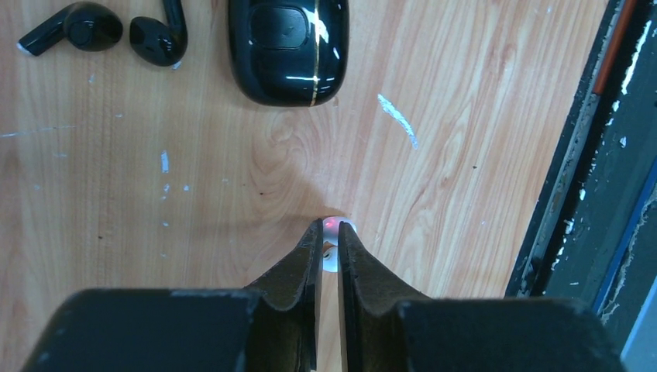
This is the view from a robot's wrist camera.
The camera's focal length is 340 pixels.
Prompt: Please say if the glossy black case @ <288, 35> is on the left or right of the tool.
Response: Left.

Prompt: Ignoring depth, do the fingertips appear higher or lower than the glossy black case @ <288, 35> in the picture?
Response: In the picture, the fingertips appear lower than the glossy black case @ <288, 35>.

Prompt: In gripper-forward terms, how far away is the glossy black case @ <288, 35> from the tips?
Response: About 34 mm along the axis.

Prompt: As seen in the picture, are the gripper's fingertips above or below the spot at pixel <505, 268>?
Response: The gripper's fingertips appear above the spot at pixel <505, 268> in the picture.

